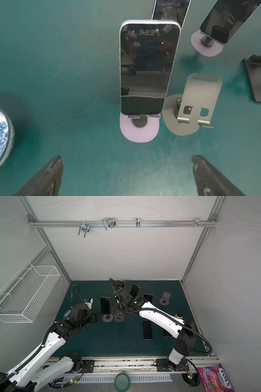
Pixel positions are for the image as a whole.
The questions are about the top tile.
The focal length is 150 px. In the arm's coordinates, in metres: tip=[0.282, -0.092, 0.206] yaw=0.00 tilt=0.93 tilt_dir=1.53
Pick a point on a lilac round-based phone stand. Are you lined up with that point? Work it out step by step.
Lilac round-based phone stand: pixel (139, 133)
Spot straight below the gripper: (120, 162)
Offset right in the image ≈ 0.037 m
Offset up in the image ≈ 0.048 m
Image right, in the arm's axes = (cos(yaw), sin(yaw)) = (cos(0.00), sin(0.00)) = (1.000, 0.000)
Image up, in the arm's axes = (-sin(yaw), cos(yaw)) = (0.000, 1.000)
Move = offset right * image right + offset up * image up = 0.037 * (1.000, 0.000) + 0.048 * (0.000, 1.000) = (0.037, 0.048) m
New position = tip + move = (0.282, -0.092) + (0.037, 0.048) = (0.319, -0.044) m
Length of the move = sqrt(0.037^2 + 0.048^2) = 0.061 m
Lined up (within 0.02 m)? 0.061 >= 0.02, so no
